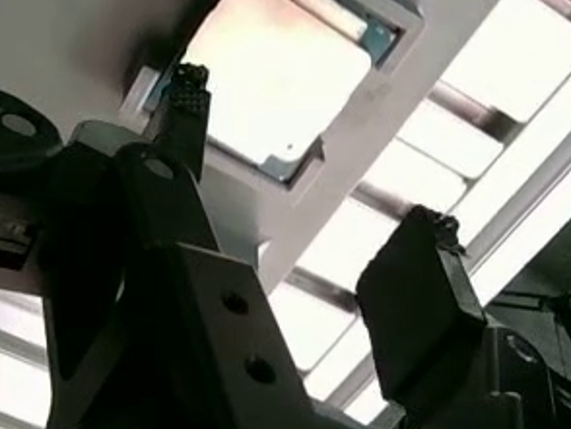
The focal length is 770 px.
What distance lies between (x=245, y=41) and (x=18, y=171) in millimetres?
108

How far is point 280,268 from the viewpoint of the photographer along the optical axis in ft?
0.844

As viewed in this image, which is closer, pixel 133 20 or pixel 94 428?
pixel 94 428

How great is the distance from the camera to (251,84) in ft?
0.670

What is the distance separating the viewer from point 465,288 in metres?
0.137

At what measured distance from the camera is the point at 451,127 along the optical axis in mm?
239

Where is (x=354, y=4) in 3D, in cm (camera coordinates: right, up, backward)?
(1.7, 5.3, -19.8)

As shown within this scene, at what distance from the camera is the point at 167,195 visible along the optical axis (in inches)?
4.21

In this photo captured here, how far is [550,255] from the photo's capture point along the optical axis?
4.331 feet

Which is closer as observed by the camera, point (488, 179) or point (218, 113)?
point (218, 113)

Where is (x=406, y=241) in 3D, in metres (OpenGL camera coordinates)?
(0.024, -0.005, -0.153)

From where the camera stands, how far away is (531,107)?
0.237 metres

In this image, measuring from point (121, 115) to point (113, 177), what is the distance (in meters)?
0.106

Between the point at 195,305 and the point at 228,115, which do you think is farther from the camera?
the point at 228,115

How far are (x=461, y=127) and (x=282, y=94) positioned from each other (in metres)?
0.064

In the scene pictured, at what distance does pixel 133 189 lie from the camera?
0.104m

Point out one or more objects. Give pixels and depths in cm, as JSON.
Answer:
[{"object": "cpu", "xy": [280, 61], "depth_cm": 20.1}]
